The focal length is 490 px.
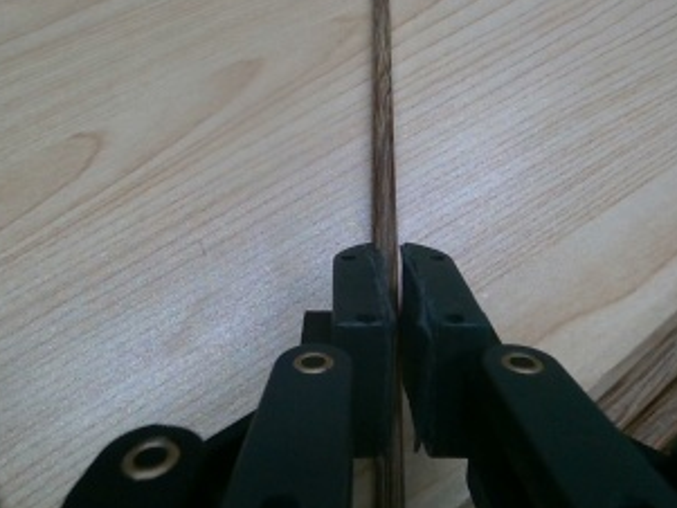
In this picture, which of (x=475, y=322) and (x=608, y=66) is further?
(x=608, y=66)

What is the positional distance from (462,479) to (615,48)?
0.14 meters

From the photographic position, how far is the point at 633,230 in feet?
0.40

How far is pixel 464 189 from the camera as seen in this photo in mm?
127

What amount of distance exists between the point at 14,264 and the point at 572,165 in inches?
5.70

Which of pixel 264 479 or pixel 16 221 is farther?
pixel 16 221

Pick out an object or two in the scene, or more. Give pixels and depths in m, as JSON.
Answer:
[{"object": "thin brown wooden stick", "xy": [381, 124], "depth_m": 0.136}]

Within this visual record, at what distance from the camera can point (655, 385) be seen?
10.1cm

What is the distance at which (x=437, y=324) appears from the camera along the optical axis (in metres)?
0.07

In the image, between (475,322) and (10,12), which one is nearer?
(475,322)

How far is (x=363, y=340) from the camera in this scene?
0.08 m

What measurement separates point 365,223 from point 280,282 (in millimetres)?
26

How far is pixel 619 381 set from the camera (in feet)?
0.34

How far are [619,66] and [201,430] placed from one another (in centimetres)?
15.3

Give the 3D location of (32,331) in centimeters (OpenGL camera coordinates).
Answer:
(-7.0, -1.8, -11.1)

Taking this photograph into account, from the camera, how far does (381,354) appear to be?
0.08 metres

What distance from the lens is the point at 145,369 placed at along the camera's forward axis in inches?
4.23

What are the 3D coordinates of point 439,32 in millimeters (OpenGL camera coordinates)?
(32, 69, -152)
